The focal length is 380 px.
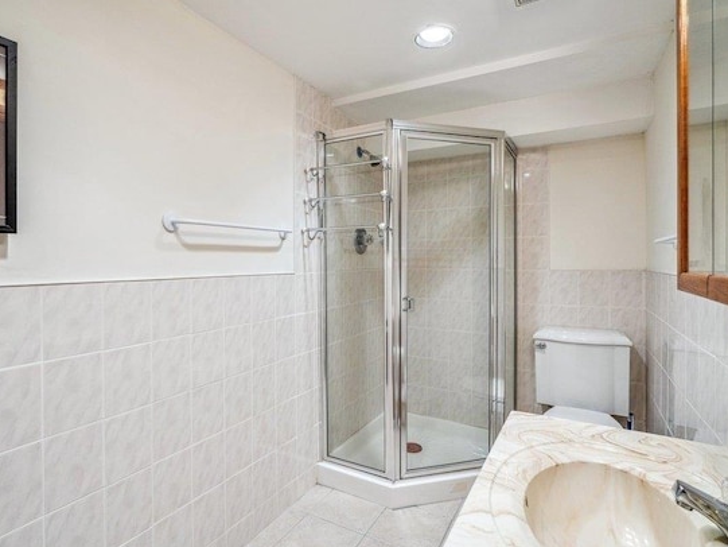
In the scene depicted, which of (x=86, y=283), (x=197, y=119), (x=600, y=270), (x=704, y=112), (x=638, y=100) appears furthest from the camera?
(x=600, y=270)

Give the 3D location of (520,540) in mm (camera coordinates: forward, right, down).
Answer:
(648, 262, 450)

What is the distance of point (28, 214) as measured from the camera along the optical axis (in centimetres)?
103

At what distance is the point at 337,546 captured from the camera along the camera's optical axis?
1.71 metres

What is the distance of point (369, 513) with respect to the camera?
1.94m

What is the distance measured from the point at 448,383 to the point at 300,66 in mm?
2081

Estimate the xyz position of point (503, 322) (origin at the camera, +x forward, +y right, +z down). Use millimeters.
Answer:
(2320, 838, 295)

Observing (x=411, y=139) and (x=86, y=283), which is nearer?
(x=86, y=283)

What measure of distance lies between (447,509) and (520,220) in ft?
5.98

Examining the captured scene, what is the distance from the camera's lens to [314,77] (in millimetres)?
2084

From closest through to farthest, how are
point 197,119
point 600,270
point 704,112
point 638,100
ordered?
point 704,112 < point 197,119 < point 638,100 < point 600,270

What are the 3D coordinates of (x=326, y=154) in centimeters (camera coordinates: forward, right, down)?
(226, -23, -70)

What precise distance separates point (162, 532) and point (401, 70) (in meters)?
2.29

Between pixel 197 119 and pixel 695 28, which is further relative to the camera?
pixel 197 119

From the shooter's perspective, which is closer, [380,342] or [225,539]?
[225,539]

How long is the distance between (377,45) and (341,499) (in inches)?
90.3

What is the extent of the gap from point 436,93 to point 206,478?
88.2 inches

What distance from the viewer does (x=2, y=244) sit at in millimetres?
978

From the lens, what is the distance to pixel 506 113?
2.35 meters

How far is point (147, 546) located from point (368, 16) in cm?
215

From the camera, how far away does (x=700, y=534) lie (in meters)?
0.70

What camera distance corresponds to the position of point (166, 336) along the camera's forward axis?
1.38 meters

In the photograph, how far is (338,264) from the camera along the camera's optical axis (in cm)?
230
